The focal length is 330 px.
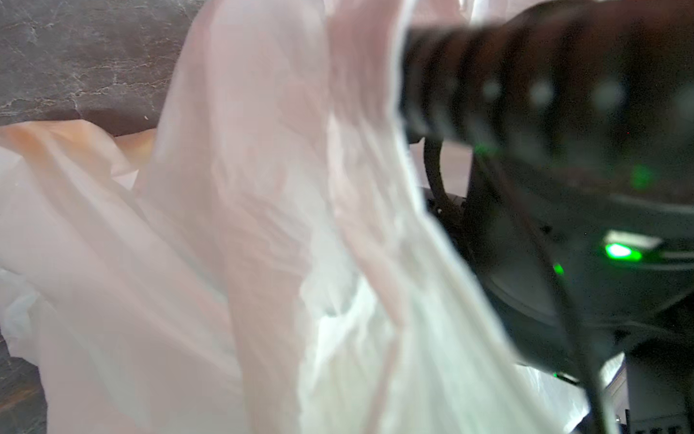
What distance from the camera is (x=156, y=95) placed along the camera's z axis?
0.848 ft

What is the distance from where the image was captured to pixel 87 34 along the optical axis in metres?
0.24

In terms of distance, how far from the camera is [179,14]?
0.29 meters

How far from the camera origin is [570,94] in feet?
0.18

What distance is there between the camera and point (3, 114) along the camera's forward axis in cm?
19.5

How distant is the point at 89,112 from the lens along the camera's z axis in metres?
0.23
